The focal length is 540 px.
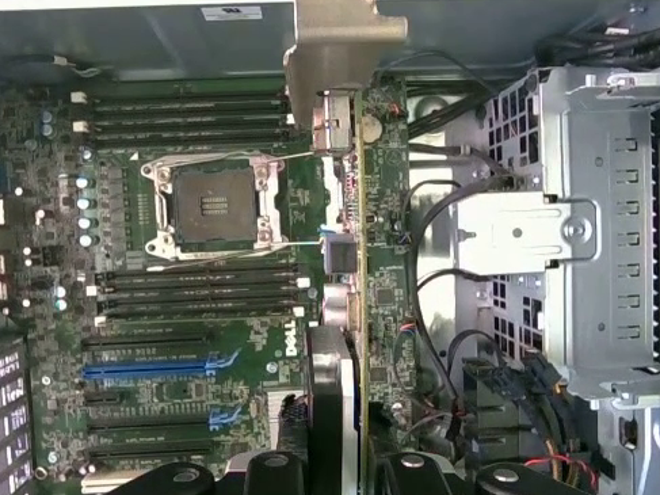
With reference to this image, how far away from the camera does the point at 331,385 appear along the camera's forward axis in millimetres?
134

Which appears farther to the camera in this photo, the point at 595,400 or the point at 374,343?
the point at 374,343

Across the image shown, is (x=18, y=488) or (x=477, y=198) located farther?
(x=18, y=488)

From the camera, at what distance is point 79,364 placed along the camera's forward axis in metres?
0.382

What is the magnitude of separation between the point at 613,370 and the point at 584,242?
77 millimetres

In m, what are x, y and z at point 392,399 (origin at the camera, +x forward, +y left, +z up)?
(0.400, -0.047, -0.114)

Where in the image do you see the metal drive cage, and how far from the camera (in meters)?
(613,228), 0.326 meters

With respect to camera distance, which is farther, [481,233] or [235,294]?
[235,294]

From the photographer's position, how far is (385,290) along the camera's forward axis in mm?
397

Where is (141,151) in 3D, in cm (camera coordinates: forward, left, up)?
(38.0, 13.5, 6.9)

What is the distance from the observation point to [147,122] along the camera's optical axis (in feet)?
1.244

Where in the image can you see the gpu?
(342,337)

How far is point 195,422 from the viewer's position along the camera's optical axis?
38.9 cm

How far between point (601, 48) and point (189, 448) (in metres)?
0.376

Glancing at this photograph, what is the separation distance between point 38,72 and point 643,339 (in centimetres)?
42.1

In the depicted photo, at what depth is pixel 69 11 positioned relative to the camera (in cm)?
24.5

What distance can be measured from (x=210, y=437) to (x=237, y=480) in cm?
31.0

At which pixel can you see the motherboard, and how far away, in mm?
(45, 337), 380 mm

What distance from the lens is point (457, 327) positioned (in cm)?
41.8

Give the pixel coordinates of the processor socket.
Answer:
(213, 206)

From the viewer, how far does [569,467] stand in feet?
1.050
